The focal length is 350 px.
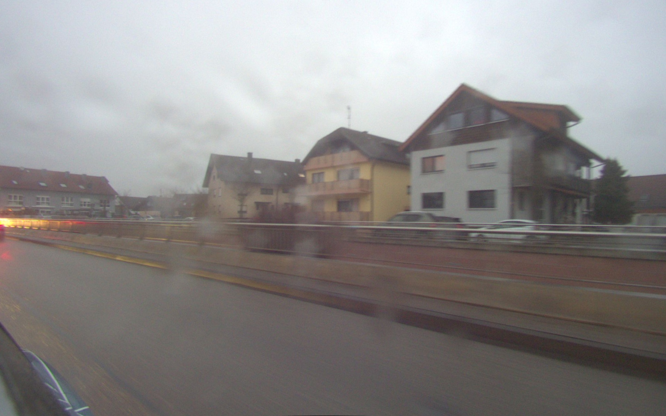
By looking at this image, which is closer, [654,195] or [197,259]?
[197,259]

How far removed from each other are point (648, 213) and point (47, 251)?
6082cm

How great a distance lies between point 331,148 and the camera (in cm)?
3577

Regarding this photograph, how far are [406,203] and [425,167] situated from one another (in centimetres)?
773

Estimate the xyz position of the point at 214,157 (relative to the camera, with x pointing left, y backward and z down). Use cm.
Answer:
(1833, -5597, -771)

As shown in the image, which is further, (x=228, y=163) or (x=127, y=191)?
(x=228, y=163)

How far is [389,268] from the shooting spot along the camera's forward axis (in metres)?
15.2

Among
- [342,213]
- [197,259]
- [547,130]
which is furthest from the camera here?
[342,213]

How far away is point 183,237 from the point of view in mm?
10722

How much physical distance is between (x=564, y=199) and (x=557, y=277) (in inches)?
741

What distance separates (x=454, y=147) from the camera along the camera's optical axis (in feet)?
81.7

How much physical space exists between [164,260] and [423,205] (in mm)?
20907

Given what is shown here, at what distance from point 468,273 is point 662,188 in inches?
2295

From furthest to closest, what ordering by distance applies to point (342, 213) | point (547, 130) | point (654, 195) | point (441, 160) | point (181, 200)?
point (654, 195), point (181, 200), point (342, 213), point (441, 160), point (547, 130)

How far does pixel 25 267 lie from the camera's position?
32.5 feet

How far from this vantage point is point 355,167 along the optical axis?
32.0 m

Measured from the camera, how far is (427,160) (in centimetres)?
2679

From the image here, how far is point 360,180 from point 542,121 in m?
13.8

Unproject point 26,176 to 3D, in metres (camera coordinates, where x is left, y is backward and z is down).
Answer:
(61.94, -71.22, -5.98)

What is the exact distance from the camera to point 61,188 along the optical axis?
7442 cm

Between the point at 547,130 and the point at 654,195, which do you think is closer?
the point at 547,130

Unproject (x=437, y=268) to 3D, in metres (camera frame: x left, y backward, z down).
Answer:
(-4.41, -13.84, 2.39)

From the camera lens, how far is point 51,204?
237ft
